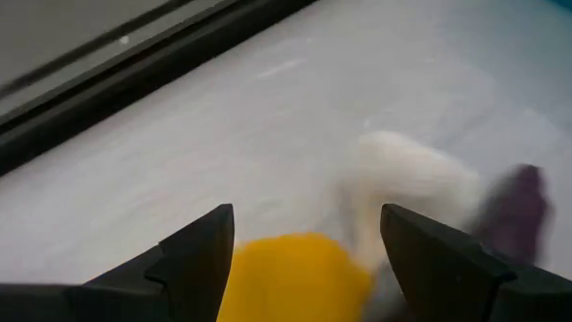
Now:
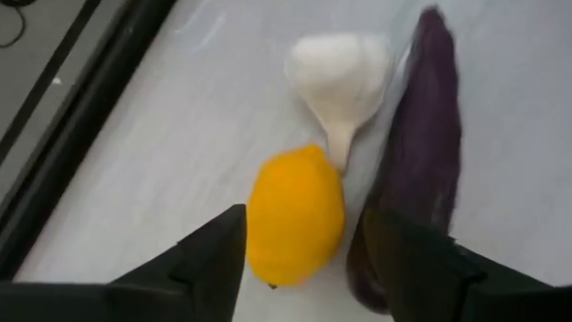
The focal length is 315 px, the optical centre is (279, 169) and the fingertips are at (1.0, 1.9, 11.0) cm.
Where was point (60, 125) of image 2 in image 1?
[84, 85]
